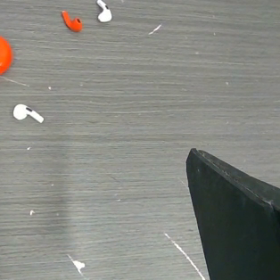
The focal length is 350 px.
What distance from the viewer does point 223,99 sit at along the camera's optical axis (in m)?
0.449

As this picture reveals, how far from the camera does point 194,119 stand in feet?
1.407

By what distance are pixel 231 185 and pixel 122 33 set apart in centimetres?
35.0

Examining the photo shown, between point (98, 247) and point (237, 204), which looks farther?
point (98, 247)

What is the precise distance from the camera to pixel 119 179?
0.381 meters

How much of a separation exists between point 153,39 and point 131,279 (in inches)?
10.90

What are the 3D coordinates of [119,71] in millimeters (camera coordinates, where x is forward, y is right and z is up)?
(411, -24, 81)

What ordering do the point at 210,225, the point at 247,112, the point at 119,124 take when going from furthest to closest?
the point at 247,112 > the point at 119,124 > the point at 210,225

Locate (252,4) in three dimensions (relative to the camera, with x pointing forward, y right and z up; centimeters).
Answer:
(50.3, 15.6, 19.0)

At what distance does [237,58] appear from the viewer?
47.2cm

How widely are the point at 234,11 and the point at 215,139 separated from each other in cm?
19.0

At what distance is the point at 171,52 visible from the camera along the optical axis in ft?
1.447

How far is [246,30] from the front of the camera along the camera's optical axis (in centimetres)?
48.8

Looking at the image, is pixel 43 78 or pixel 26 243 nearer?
pixel 26 243

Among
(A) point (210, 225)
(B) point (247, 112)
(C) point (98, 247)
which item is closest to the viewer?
(A) point (210, 225)

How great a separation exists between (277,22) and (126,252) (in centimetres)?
37.5

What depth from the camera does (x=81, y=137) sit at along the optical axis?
37.8 centimetres

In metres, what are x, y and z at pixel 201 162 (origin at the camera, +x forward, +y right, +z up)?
(0.137, 0.022, -0.008)

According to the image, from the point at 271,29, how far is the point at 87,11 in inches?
10.29

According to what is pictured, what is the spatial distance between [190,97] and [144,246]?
18.1 centimetres

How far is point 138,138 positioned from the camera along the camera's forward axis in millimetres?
399

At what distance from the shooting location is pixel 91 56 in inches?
15.90
